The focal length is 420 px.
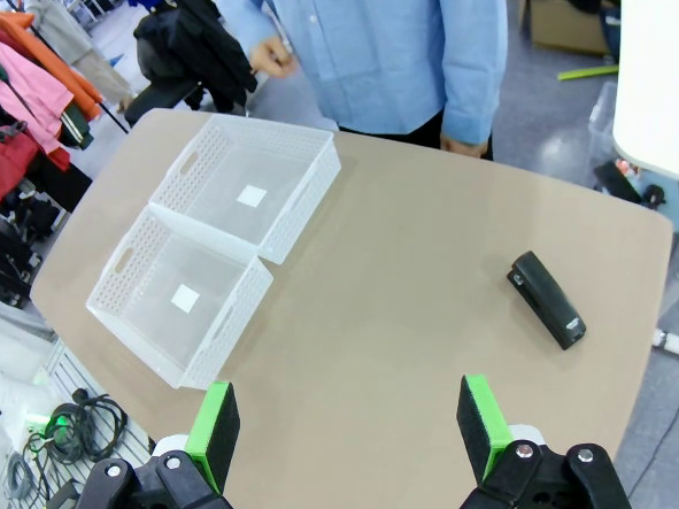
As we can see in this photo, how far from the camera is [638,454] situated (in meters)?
0.95

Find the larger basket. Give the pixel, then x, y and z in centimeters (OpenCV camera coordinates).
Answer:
[221, 331], at (-15.8, 10.2, 53.4)

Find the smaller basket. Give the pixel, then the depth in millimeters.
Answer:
(301, 205), 604 millimeters

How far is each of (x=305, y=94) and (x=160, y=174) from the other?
1.63 m

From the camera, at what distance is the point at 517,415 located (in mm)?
413

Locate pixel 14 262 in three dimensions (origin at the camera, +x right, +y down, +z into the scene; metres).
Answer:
(-2.325, 0.034, 2.343)

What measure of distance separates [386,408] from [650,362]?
1141mm

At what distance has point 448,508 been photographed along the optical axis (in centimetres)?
39.0

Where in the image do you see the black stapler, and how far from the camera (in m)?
[546, 299], 0.421 m

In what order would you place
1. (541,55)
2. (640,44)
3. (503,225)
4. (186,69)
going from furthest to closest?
(186,69)
(541,55)
(640,44)
(503,225)

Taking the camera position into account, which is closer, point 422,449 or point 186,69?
point 422,449

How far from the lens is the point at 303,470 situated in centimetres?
46.4

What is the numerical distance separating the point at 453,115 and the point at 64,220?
9.981 ft

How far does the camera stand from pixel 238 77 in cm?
222.7

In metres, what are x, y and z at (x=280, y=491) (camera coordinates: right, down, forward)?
(-0.074, 0.294, 0.460)

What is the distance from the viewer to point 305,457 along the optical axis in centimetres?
47.2

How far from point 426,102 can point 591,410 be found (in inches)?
21.21

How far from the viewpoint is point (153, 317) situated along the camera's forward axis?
0.66 meters

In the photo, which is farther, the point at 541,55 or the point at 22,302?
the point at 22,302

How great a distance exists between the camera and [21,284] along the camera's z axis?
2.07 m
